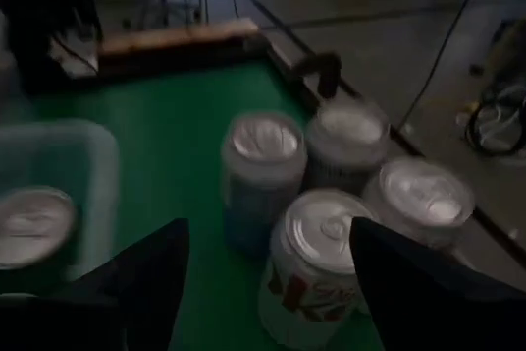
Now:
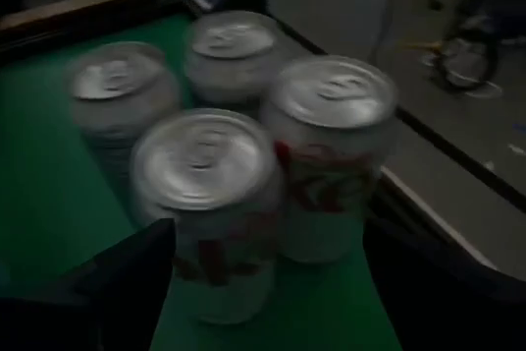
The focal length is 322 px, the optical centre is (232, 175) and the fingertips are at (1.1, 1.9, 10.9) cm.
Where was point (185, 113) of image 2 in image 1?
[323, 192]
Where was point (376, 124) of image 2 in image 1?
[453, 226]
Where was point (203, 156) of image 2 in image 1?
[335, 231]
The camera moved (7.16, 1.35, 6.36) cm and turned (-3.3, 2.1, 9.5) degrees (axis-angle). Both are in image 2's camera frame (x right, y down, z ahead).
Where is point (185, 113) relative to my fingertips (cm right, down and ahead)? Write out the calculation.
Same point in image 1: (323, 192)
Lens distortion: small
Without the rotation = (323, 192) rotated by (3.3, -2.1, -9.5) degrees = (310, 159)
Disparity in x = 310 - 185 = 125 px
Pixels from centre = 310 - 232 = 78 px
Depth = (focal length * move right - pixels from centre * move ahead) / disparity = (322 * 7.16 - 78 * 6.36) / 125 = (2305.52 - 496.08) / 125 = 1809.44 / 125 = 14.5 cm
Right of the camera = (x - centre x) * depth / focal length = (185 - 232) * 14.5 / 322 = -2.1 cm
Down from the camera = (y - centre y) * depth / focal length = (113 - 175) * 14.5 / 322 = -2.8 cm
Offset = (right, down, depth) - fingertips = (-2.1, -2.8, 14.5) - (1.1, 1.9, 10.9) = (-3.2, -4.7, 3.6) cm
Would closing now pinch that exact spot? no
